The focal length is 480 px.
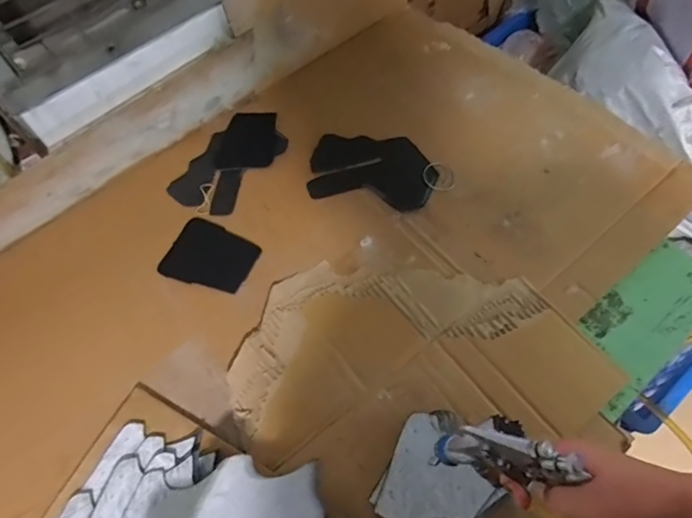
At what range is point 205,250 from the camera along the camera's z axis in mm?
625

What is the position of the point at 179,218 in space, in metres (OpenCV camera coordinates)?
(-0.247, -0.061, 0.707)

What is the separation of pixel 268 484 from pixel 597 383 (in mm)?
393

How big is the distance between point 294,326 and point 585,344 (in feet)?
1.18

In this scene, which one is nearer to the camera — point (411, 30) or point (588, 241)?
point (588, 241)

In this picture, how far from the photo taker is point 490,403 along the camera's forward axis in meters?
0.55

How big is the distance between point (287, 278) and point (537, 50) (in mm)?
910

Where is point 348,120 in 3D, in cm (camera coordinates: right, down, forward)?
(0.4, -22.0, 75.5)

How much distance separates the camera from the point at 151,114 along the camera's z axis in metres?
0.66

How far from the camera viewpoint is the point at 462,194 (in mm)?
680

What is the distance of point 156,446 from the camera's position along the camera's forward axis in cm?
54.1

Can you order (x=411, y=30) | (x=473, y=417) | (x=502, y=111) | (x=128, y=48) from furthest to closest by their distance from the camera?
1. (x=411, y=30)
2. (x=502, y=111)
3. (x=128, y=48)
4. (x=473, y=417)

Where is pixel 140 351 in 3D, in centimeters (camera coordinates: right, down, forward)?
(-26.6, 11.9, 61.3)

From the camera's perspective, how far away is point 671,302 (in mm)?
606

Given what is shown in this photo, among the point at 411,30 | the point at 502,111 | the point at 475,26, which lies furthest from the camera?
the point at 475,26

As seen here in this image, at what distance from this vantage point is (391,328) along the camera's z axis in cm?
59.9

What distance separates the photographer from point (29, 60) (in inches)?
22.55

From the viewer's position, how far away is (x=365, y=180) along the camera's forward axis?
706 mm

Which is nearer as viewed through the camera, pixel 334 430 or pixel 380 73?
pixel 334 430

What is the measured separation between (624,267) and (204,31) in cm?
70.8

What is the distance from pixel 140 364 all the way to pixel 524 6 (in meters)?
1.16

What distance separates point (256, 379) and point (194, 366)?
0.288 feet

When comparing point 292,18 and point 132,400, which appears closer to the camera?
point 132,400
